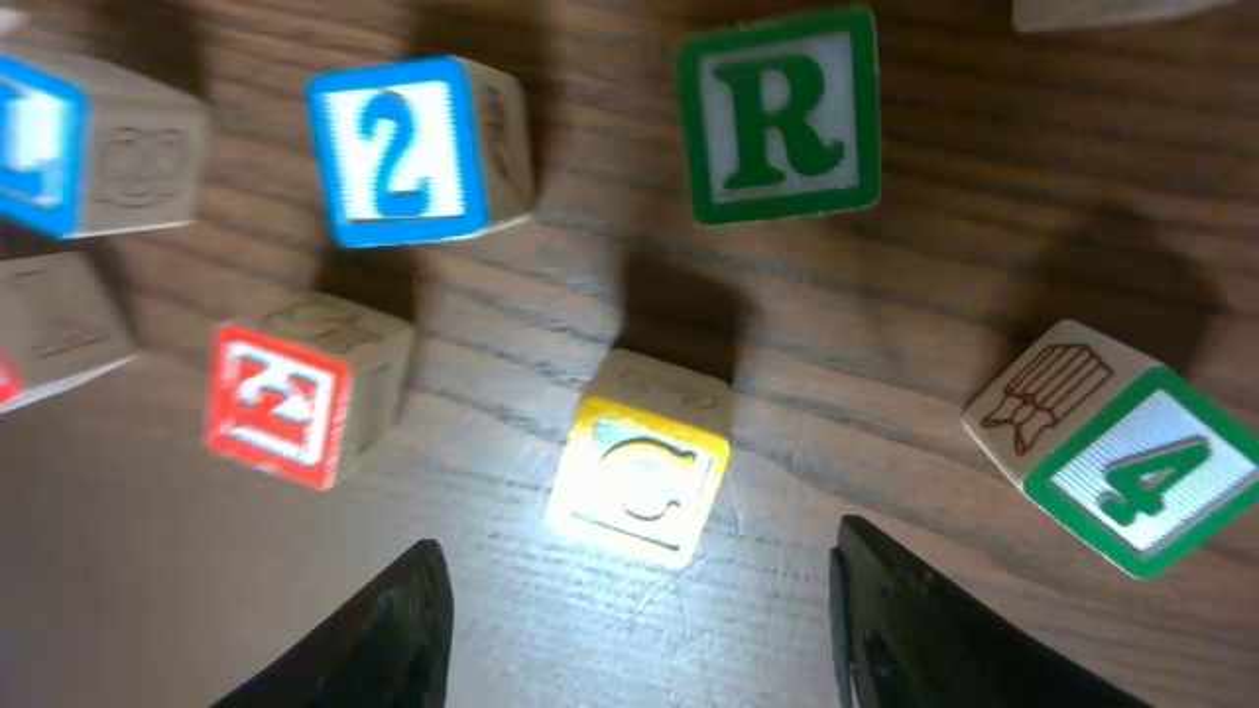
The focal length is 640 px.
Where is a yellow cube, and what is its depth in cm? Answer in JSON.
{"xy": [644, 459], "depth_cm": 11.9}
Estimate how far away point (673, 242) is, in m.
0.138
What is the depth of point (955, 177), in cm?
12.5
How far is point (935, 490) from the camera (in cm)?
14.4
